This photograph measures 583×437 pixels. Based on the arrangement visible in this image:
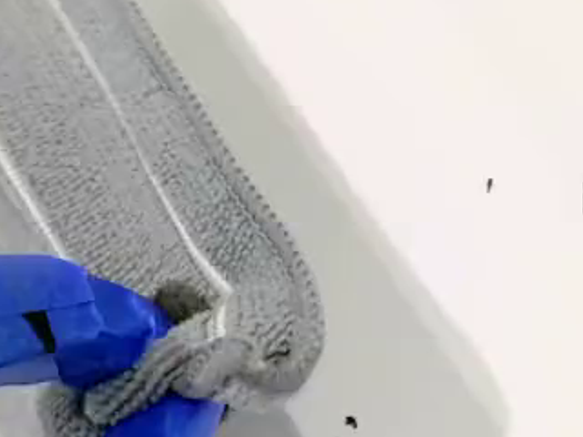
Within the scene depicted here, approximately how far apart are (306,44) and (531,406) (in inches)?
4.24

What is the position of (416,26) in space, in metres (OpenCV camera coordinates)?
(0.030, -0.046, 0.204)

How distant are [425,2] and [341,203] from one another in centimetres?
5.3

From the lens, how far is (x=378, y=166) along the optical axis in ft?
0.694

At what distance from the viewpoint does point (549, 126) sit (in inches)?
7.44

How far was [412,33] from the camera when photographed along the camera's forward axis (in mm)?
205

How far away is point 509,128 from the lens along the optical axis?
0.194 meters

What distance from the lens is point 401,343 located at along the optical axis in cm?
21.2

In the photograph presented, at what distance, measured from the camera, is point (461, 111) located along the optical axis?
0.199m

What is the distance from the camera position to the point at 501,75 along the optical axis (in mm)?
194

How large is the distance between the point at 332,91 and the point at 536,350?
3.25 inches

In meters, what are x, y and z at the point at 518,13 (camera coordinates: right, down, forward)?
(0.051, -0.046, 0.191)

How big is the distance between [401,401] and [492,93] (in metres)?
0.081

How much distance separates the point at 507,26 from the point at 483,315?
0.068 metres

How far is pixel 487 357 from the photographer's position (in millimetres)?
201

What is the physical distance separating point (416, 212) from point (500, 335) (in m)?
0.037

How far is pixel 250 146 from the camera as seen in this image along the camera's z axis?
22.9 cm

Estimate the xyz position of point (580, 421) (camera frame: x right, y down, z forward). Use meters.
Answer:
(0.068, 0.048, 0.191)
